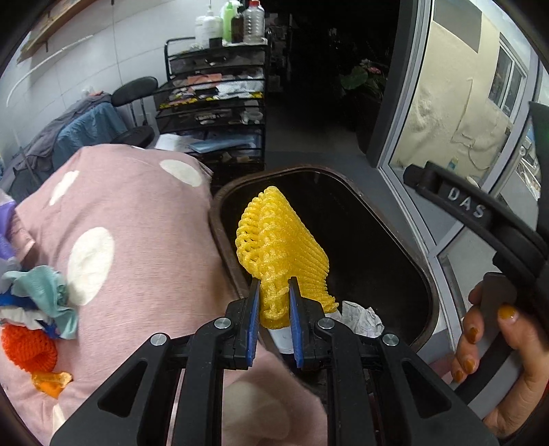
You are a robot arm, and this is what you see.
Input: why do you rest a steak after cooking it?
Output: Resting lets the juices settle back into the meat so less runs out when you cut it.
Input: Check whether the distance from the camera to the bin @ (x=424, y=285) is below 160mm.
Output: no
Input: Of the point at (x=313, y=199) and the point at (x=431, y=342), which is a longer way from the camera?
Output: point at (x=431, y=342)
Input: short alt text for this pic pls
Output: Gripper holding yellow cloth beside a patterned padded surface
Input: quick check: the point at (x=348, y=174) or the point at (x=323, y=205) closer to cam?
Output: point at (x=323, y=205)
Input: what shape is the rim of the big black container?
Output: rounded, roughly oval
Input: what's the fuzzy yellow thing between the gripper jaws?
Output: a piece of yellow fabric
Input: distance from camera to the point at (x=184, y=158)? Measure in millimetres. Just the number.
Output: 313
